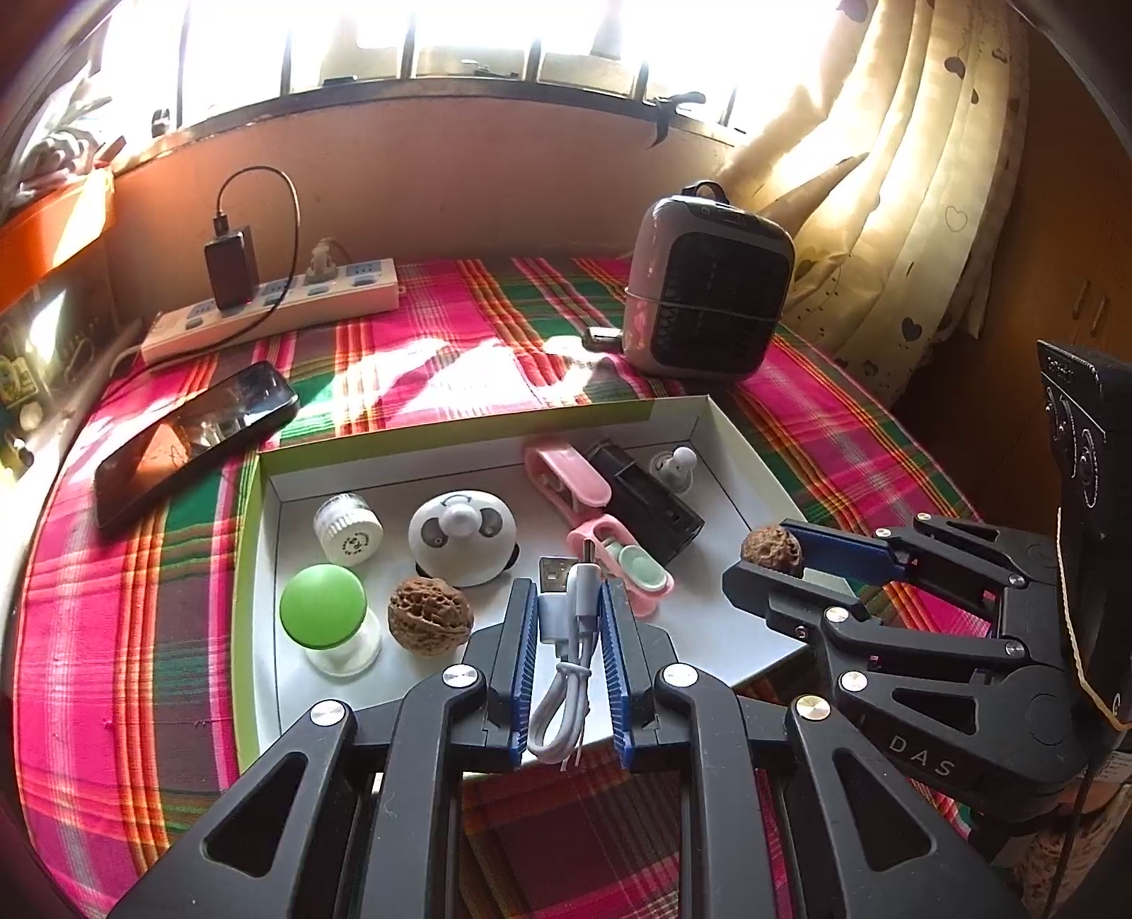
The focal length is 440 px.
Would nudging the black charger leftward in the camera's view give it more room from the mint insert? Answer: yes
If I flick the white power strip sideways toward whichever left-or-right border of the image is farthest, does it go left or right? Answer: right
Looking at a see-through print of this image from behind, is the pink clip to the left or right of the black charger? Answer: left
Is it untrue that the pink clip is not left of the green-capped jar at (322, 613)? Answer: no
Tap the green-capped jar at (322, 613) on its right side, camera view. Does the green-capped jar at (322, 613) end up closer or farther, relative to the grey portable fan? Answer: farther
Along a one-metre shelf, which could you line up fewer of, end to end: the grey portable fan or the panda-faced round case at (463, 538)? Answer: the grey portable fan
